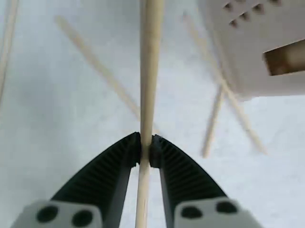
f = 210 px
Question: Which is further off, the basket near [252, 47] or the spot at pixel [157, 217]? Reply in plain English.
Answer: Of the basket near [252, 47] and the spot at pixel [157, 217], the more distant from the viewpoint is the spot at pixel [157, 217].

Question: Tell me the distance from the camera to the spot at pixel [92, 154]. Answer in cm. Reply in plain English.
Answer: Measured from the camera, the spot at pixel [92, 154] is 22.6 cm away.

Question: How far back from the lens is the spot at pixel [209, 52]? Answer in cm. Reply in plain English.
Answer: The range from the camera to the spot at pixel [209, 52] is 24.4 cm.

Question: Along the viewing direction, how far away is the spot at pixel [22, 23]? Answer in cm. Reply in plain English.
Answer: The camera's distance to the spot at pixel [22, 23] comes out to 20.1 cm.

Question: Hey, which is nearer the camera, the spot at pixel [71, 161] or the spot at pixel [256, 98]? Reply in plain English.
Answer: The nearer to the camera, of the spot at pixel [71, 161] and the spot at pixel [256, 98], is the spot at pixel [71, 161].

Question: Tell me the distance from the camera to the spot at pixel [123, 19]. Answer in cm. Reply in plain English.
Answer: Seen from the camera, the spot at pixel [123, 19] lies at a depth of 22.1 cm.

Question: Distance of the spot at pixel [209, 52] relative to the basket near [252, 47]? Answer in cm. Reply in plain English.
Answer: Between the basket near [252, 47] and the spot at pixel [209, 52], the distance is 5.7 cm.

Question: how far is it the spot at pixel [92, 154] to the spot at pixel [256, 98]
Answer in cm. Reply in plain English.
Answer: The distance of the spot at pixel [92, 154] from the spot at pixel [256, 98] is about 20.1 cm.

